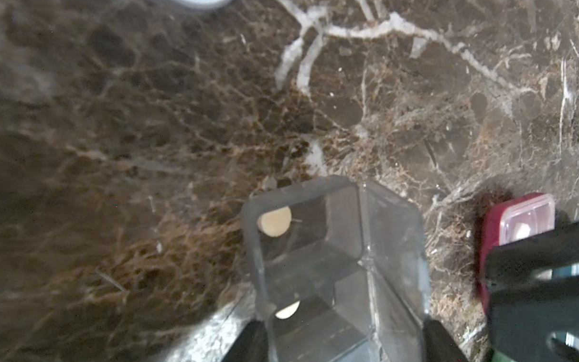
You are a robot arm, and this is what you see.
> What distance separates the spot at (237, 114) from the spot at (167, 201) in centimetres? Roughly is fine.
Approx. 3 cm
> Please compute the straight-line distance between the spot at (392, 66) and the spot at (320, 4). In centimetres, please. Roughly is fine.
Approx. 4 cm
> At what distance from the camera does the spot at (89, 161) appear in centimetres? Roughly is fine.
Approx. 9 cm
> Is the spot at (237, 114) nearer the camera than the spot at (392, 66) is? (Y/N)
Y
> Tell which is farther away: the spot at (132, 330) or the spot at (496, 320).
The spot at (132, 330)
